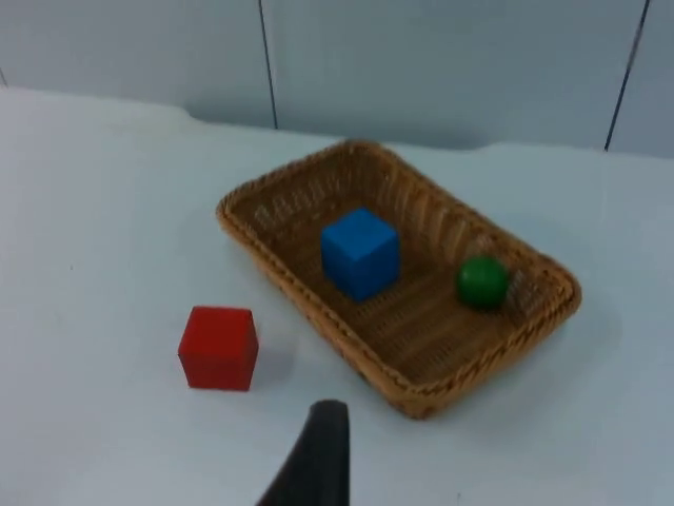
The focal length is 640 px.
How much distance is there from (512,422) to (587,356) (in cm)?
9.1

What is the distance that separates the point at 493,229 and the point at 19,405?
414 millimetres

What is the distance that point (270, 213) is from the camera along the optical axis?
2.017ft

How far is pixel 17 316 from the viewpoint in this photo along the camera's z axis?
1.919 ft

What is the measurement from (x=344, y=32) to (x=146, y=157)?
0.268m

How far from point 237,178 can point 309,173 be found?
0.120 meters

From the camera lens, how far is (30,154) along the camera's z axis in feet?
2.515

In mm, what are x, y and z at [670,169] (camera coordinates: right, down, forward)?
(353, -108, 685)

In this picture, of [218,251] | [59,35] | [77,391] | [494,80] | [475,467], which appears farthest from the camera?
[59,35]

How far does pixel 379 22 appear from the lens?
0.683m

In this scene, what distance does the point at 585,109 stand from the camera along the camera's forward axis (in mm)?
691

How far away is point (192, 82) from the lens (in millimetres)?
800

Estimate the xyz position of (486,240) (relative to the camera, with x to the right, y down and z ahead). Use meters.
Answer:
(0.129, -0.027, 0.554)

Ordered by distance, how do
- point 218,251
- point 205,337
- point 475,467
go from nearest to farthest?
point 475,467, point 205,337, point 218,251

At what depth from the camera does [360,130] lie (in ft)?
2.591

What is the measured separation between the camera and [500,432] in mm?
477

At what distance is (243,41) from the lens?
740 millimetres

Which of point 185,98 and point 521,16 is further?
point 185,98

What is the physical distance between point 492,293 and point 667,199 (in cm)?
25.5

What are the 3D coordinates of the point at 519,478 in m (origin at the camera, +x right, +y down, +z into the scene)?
(0.128, 0.144, 0.452)

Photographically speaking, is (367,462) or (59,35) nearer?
(367,462)

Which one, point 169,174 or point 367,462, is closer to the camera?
point 367,462

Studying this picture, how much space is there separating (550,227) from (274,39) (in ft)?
1.206
